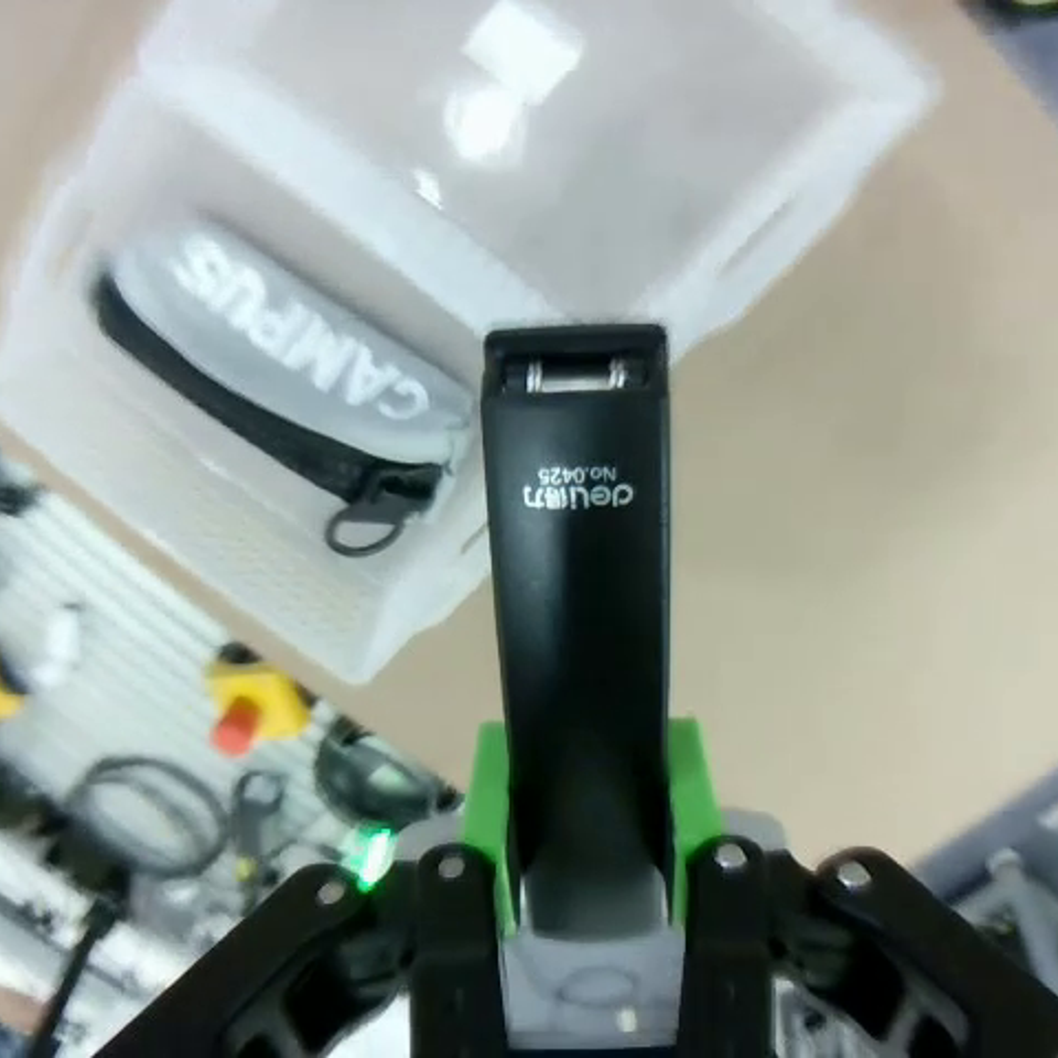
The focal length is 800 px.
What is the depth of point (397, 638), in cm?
42.9
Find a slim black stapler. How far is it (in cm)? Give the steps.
Position in the image: (576, 598)
Endpoints: (498, 634), (669, 631)
Apparent size = sqrt((669 - 498)^2 + (634 - 631)^2) = 171 px
Actual size: about 2.6 cm
Depth = focal length * actual size / apparent size = 800 * 2.6 / 171 = 12.2 cm
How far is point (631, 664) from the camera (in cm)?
11.9
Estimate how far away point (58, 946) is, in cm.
84.3
